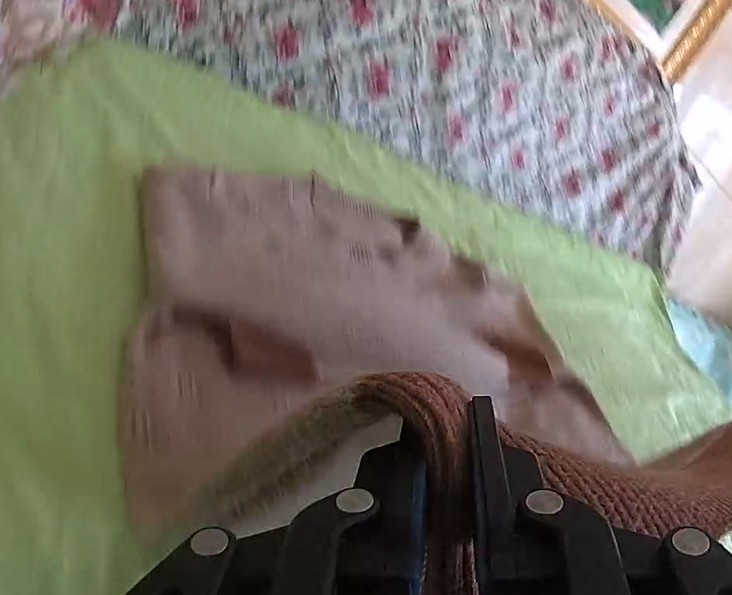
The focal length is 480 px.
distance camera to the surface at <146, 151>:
43 centimetres
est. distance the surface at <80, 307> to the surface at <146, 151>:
21 centimetres
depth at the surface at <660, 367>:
71 centimetres
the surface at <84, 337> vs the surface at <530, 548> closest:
the surface at <530, 548>
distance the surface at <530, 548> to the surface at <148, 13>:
65 centimetres
